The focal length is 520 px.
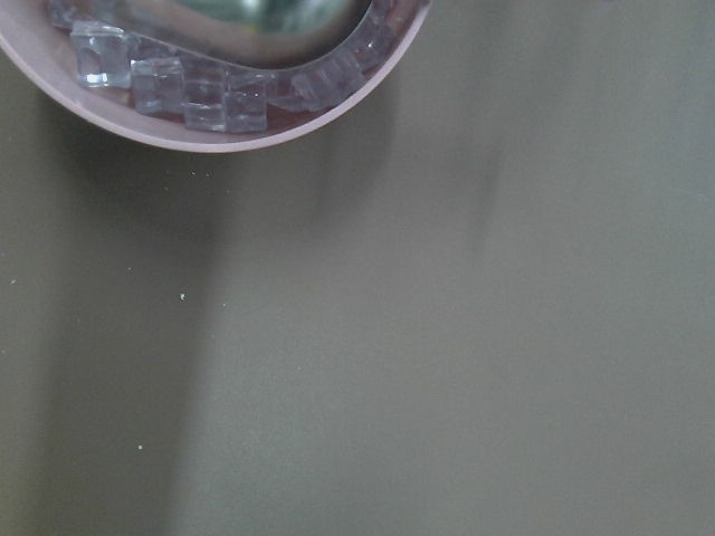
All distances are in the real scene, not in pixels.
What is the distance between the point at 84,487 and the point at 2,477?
49 mm

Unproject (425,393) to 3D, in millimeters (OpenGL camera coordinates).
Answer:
(42, -82, -331)

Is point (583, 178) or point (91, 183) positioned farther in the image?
point (583, 178)

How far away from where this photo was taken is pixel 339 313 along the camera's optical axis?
322 millimetres

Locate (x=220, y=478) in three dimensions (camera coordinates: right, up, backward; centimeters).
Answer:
(-8.8, -13.4, -32.7)

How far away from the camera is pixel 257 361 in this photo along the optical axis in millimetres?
321

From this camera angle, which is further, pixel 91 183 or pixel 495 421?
pixel 495 421

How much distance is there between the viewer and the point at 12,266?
11.96 inches

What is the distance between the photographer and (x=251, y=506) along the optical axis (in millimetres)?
330

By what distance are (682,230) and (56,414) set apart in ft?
1.345

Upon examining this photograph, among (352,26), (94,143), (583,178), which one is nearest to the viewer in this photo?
(352,26)

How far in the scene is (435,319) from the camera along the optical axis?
1.072 feet

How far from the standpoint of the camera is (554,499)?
345 mm

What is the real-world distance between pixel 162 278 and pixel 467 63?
0.225 m

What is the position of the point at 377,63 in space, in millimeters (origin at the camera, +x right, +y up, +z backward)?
(8, 95, -241)

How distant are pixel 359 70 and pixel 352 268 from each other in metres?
0.121

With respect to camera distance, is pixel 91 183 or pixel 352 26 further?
pixel 91 183

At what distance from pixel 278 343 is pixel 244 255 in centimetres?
5.9

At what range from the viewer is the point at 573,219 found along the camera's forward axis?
32.7 cm

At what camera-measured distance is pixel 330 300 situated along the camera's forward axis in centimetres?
32.0

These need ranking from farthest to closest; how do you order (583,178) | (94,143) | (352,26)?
1. (583,178)
2. (94,143)
3. (352,26)

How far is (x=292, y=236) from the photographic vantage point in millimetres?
315

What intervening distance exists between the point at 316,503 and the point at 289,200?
7.66 inches
